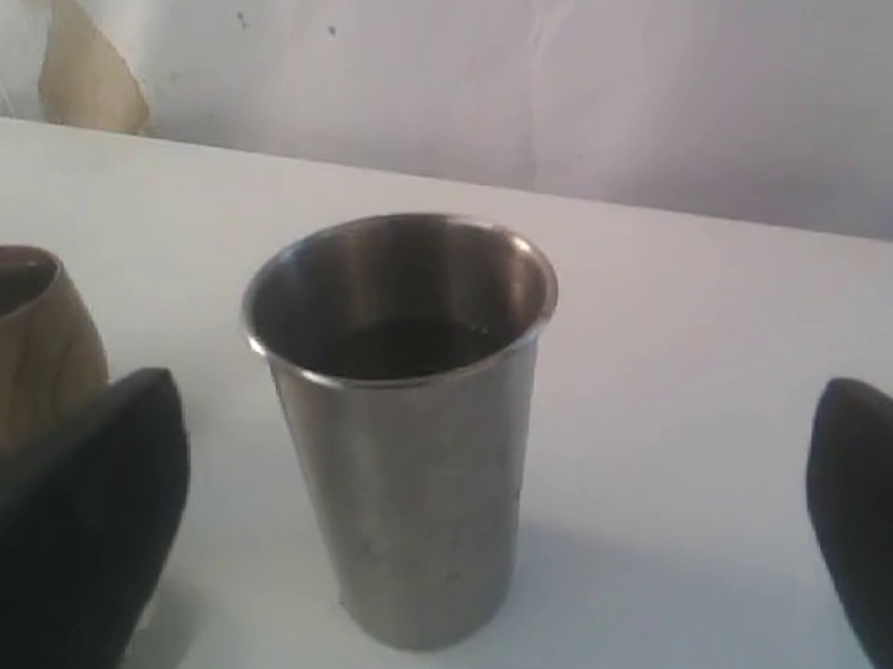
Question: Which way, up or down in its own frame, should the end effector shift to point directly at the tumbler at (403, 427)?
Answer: down

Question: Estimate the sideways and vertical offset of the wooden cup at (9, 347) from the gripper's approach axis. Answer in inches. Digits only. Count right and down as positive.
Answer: -7.3, 3.4

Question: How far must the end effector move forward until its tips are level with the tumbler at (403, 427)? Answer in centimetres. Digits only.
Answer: 8.4

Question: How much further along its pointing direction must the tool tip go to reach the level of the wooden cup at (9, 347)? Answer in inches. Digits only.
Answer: 7.9

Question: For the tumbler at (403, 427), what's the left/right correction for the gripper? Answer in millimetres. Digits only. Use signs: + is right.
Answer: -23

